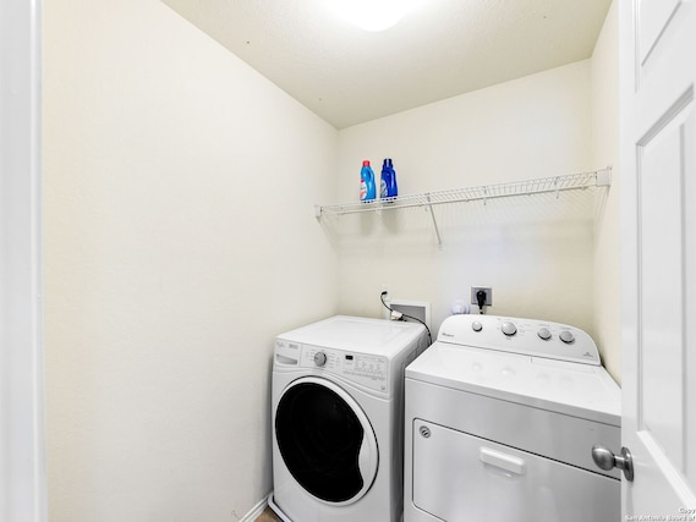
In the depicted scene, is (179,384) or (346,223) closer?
(179,384)

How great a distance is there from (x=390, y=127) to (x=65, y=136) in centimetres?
181

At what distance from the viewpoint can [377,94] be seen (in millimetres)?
1840

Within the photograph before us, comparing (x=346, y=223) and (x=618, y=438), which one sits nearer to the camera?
(x=618, y=438)

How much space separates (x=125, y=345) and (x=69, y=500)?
1.56ft

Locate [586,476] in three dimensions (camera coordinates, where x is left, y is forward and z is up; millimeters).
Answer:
(-734, 922, -666)

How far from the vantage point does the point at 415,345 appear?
1.61 metres

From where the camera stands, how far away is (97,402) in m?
0.94

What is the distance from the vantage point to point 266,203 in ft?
5.35

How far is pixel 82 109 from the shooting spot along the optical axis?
0.91 meters

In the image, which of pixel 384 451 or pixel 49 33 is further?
pixel 384 451

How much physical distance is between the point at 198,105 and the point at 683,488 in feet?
5.93

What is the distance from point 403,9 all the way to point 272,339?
5.44 feet

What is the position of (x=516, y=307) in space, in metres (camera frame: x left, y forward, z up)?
(-0.97, 1.70, -0.27)

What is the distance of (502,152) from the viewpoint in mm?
1747

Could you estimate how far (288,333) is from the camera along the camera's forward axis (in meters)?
1.71

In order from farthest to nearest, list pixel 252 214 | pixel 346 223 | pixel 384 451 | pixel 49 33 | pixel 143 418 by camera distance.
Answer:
pixel 346 223 → pixel 252 214 → pixel 384 451 → pixel 143 418 → pixel 49 33

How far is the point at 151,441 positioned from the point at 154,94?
4.44 feet

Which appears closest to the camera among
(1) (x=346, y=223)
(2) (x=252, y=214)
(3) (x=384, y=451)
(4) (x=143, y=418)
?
(4) (x=143, y=418)

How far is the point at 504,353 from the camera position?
1.49 meters

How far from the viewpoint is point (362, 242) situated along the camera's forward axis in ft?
7.23

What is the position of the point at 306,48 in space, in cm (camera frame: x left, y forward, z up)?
(21, 142, 105)

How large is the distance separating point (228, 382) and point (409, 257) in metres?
1.34
